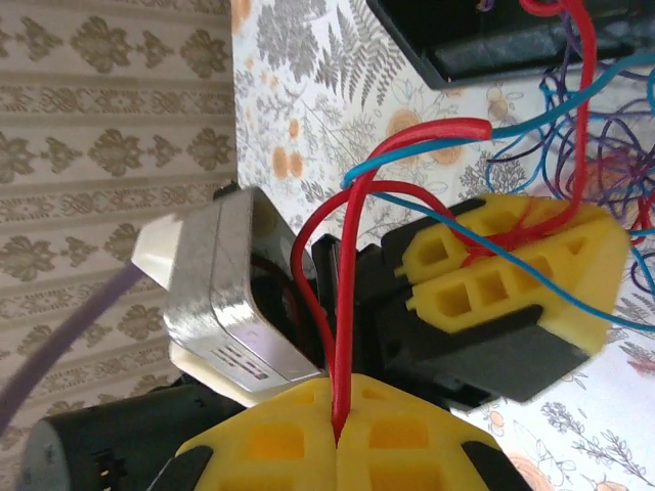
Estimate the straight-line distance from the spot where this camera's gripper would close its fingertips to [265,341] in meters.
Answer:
0.021

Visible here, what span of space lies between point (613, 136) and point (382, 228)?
182 mm

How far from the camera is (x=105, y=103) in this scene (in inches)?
21.67

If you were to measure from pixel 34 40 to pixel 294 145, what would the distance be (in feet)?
1.181

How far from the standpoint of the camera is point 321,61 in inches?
14.74

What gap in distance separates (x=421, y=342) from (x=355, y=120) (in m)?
0.267

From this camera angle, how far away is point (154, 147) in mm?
601

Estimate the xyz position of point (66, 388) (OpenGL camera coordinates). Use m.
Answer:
(-0.426, -0.230, -0.636)

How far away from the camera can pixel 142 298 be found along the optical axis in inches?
25.99

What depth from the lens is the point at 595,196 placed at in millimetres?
196

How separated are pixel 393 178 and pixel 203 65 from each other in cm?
43.3

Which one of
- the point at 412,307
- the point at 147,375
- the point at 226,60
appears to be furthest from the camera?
the point at 147,375

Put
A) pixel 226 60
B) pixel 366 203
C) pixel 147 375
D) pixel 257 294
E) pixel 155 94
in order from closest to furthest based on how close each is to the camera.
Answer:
pixel 257 294 → pixel 366 203 → pixel 155 94 → pixel 226 60 → pixel 147 375

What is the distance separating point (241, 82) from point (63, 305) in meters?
0.426

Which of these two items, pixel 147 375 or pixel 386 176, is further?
pixel 147 375

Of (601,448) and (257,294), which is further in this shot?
(601,448)

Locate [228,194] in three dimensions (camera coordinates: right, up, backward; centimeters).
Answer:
(-2.9, 1.4, -11.3)

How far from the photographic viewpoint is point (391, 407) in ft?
0.243

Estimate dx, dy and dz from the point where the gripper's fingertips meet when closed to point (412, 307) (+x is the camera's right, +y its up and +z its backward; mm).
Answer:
(24, 16, -30)

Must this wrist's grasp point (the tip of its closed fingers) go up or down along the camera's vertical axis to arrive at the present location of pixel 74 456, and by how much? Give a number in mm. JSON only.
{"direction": "down", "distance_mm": 31}

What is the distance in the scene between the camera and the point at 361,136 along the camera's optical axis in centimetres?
34.2

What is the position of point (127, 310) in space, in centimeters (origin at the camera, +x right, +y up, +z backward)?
(-33.4, -10.7, -65.3)

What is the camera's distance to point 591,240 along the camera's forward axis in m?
0.111

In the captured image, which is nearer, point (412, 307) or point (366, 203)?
point (412, 307)

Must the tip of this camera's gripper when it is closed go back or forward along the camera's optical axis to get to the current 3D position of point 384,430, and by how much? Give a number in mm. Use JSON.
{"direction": "back", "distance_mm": 22}

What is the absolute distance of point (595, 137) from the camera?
0.628ft

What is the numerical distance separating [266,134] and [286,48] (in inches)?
4.27
